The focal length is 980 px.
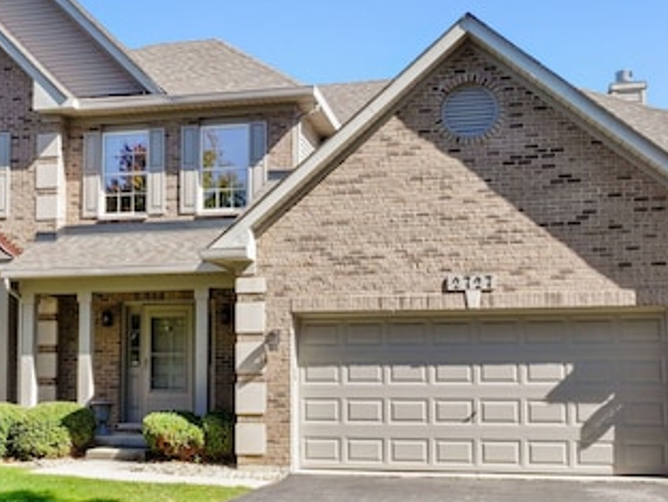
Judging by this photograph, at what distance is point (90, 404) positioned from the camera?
17153mm

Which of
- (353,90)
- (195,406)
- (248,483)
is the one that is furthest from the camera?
(353,90)

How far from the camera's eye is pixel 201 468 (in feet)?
48.4

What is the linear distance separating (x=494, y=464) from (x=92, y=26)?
1115cm

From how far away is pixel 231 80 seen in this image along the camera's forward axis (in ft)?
61.8

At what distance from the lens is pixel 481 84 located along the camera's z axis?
14.6 m

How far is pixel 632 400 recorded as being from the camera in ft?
46.3

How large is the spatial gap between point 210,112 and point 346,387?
626cm

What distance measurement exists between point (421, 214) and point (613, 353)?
130 inches

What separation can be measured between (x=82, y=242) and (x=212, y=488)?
6.89 m

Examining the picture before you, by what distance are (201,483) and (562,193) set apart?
647 cm

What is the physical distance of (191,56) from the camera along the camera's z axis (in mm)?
20424

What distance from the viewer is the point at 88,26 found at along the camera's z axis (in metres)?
18.8

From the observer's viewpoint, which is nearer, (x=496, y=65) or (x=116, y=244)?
(x=496, y=65)

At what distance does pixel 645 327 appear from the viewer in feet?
46.4

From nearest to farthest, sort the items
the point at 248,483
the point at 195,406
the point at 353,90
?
the point at 248,483 < the point at 195,406 < the point at 353,90

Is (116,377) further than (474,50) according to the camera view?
Yes

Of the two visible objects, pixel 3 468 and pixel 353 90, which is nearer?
pixel 3 468

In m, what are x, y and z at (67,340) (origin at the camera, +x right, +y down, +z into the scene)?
(-5.01, 1.69, 18.03)

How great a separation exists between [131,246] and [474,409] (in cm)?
687

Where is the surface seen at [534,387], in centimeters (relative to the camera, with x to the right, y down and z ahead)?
(283, 194, 1426)

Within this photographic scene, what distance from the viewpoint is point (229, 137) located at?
715 inches

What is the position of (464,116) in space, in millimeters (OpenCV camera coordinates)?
(1899, -1982, 14589)
